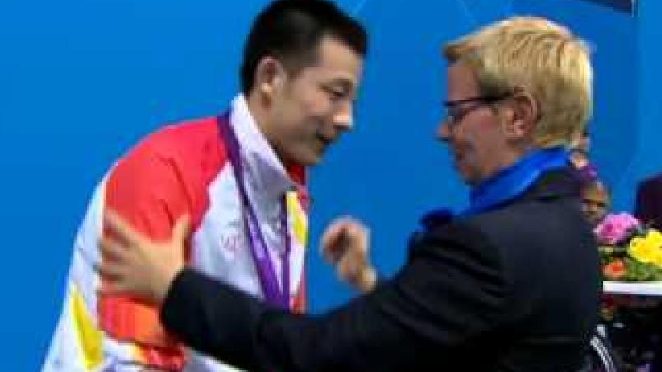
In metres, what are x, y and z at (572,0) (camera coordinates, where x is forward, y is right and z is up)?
(5.49, 1.21, 0.93)

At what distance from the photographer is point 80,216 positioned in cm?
321

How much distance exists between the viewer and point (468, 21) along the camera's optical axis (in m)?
4.83

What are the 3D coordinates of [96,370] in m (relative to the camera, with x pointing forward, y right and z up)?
(1.64, -0.35, -0.28)

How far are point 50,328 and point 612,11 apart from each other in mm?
3728

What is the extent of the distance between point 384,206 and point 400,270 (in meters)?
3.18

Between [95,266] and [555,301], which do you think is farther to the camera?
[95,266]

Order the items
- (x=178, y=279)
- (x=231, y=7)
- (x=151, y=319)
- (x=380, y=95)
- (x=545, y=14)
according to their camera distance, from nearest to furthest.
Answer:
(x=178, y=279)
(x=151, y=319)
(x=231, y=7)
(x=380, y=95)
(x=545, y=14)

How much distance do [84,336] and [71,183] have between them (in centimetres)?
158

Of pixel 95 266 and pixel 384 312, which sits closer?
pixel 384 312

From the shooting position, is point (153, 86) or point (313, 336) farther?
point (153, 86)

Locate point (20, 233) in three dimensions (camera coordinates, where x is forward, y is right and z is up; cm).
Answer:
(307, -86, -13)

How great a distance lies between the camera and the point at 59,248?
3167 millimetres

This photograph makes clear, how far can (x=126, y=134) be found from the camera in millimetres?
3323

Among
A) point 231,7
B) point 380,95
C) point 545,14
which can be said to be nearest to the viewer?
point 231,7

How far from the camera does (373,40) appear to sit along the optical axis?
14.2 feet

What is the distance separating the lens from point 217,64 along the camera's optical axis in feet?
11.8

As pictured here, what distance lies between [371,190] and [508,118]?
303cm

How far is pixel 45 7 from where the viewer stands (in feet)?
10.2

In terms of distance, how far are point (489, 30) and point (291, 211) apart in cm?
49

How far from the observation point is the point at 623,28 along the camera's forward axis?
19.4ft

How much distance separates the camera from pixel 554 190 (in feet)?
4.48

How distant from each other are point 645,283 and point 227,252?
0.98 m
